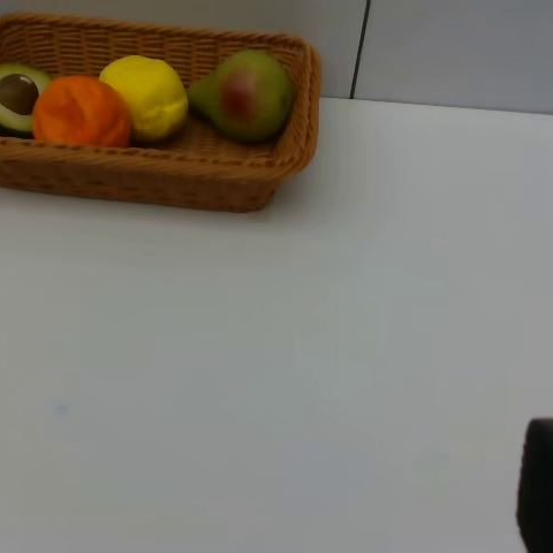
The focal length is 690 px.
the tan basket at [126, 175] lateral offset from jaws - Left 7.5 centimetres.
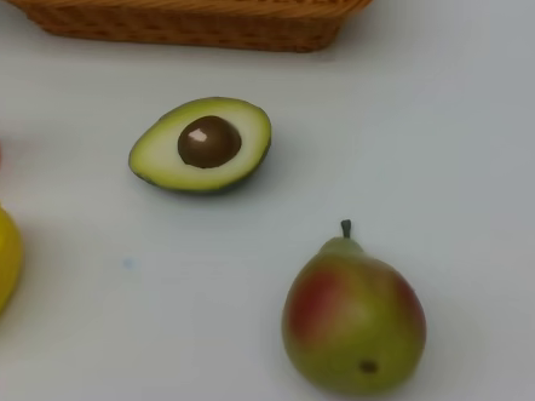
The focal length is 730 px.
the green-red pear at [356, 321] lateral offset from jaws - Right 4.3 centimetres.
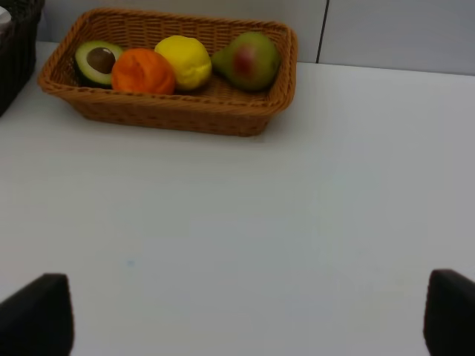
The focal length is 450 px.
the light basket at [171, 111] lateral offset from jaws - Left 7.4 centimetres.
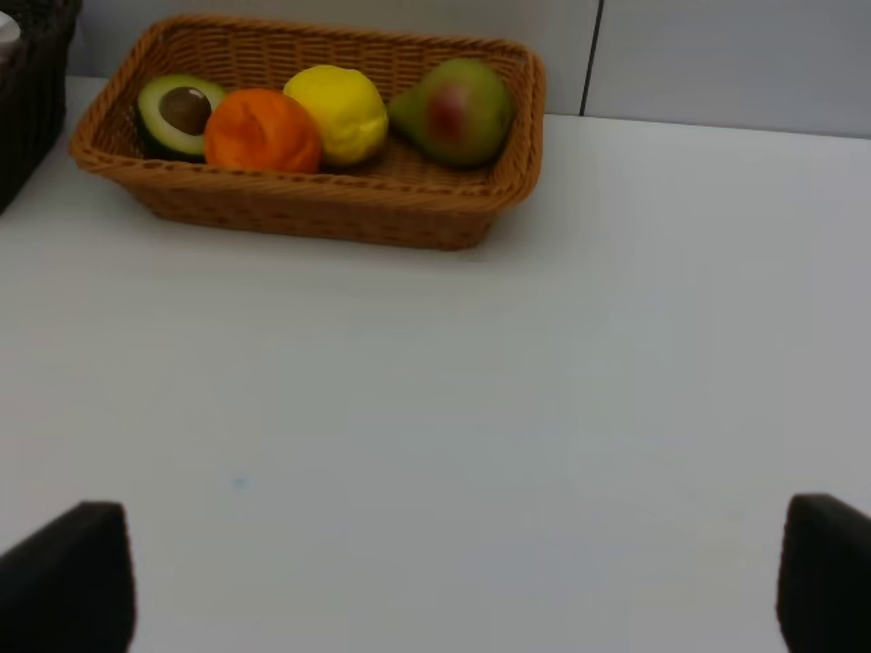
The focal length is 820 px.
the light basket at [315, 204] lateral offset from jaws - Left 7.4 centimetres.
